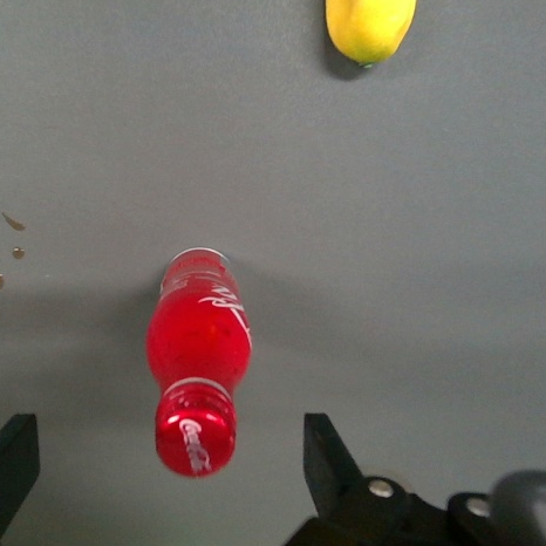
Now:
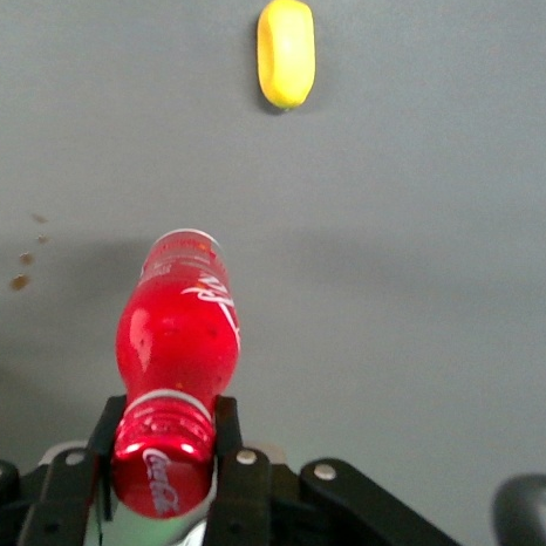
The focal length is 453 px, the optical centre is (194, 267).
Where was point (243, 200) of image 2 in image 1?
[300, 202]
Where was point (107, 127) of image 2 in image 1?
[112, 94]
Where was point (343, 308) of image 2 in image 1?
[438, 359]
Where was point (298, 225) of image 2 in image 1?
[377, 238]
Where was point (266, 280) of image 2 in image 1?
[330, 317]
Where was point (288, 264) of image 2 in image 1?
[362, 294]
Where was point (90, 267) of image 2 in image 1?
[83, 294]
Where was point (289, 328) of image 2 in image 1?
[361, 386]
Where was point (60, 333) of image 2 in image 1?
[38, 386]
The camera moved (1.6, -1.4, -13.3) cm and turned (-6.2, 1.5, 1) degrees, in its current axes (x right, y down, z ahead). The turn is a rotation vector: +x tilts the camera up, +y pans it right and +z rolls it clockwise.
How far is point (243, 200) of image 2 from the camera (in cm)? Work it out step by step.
Same point in image 1: (300, 202)
Lens distortion: small
Corrected for the turn = (300, 202) rotated by (6.2, -1.5, -1) degrees = (288, 150)
Parallax in y = 150 - 200 = -50 px
Pixels from centre = 150 - 267 = -117 px
Depth = (focal length * move down - pixels from centre * move ahead) / parallax = (453 * (-1.4) - (-117) * (-13.3)) / (-50) = (-634.2 - 1556.1) / (-50) = -2190.3 / (-50) = 43.8 cm
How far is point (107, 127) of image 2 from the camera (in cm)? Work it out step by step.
Same point in image 1: (112, 94)
Lens distortion: small
Corrected for the turn = (112, 94) rotated by (6.2, -1.5, -1) degrees = (92, 36)
Parallax in y = 36 - 127 = -91 px
Pixels from centre = 36 - 267 = -231 px
Depth = (focal length * move down - pixels from centre * move ahead) / parallax = (453 * (-1.4) - (-231) * (-13.3)) / (-91) = (-634.2 - 3072.3) / (-91) = -3706.5 / (-91) = 40.7 cm
